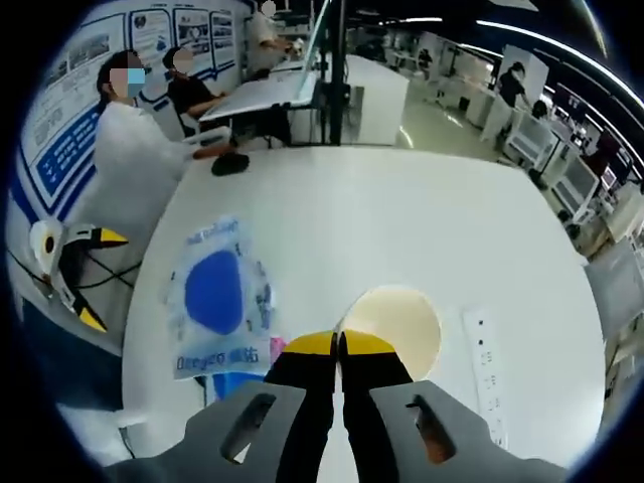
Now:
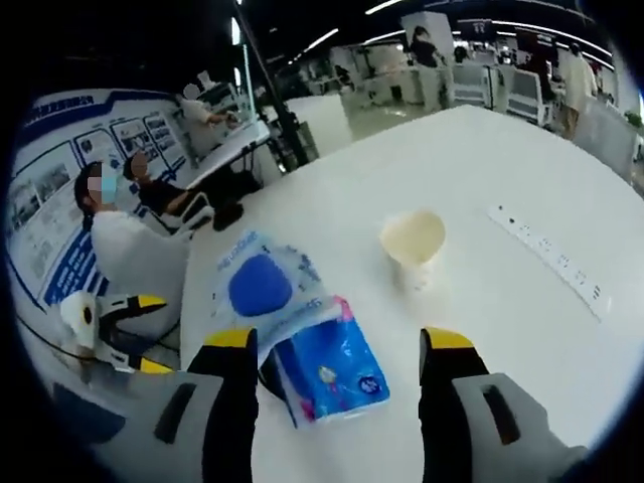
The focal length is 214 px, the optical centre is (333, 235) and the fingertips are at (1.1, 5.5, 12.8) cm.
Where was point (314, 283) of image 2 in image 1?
[261, 330]
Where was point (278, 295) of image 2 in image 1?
[227, 318]
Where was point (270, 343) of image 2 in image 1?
[203, 371]
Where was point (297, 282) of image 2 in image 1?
[248, 314]
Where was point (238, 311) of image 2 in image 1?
[188, 311]
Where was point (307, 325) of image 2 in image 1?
[239, 370]
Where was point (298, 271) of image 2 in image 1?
[254, 302]
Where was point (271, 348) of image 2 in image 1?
[203, 375]
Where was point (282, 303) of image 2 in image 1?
[228, 329]
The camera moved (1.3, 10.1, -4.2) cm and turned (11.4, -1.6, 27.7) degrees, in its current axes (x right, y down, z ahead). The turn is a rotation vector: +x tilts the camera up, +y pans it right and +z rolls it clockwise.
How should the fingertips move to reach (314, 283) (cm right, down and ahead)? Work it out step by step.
Match in image 1: (261, 330)
Lens distortion: too large to triangulate
Estimated depth ≈ 20.9 cm
Right of the camera = (x - centre x) · depth / focal length = (314 - 333) · 20.9 / 214 = -1.9 cm
Down from the camera = (y - centre y) · depth / focal length = (283 - 235) · 20.9 / 214 = 4.7 cm
Offset = (right, down, depth) - fingertips = (-1.9, 4.7, 20.9) - (1.1, 5.5, 12.8) = (-3.0, -0.8, 8.1) cm
If I closed now, would that point be between the fingertips? no
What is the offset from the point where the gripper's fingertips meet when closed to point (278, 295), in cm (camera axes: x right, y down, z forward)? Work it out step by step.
Match in image 1: (227, 318)
Lens distortion: too large to triangulate
Estimated depth ≈ 21.0 cm
Right of the camera ≈ -5.7 cm
Down from the camera ≈ 6.2 cm
Offset = (right, down, depth) - fingertips = (-5.7, 6.2, 21.0) - (1.1, 5.5, 12.8) = (-6.8, 0.7, 8.2) cm
If I closed now, would that point be between the fingertips? no
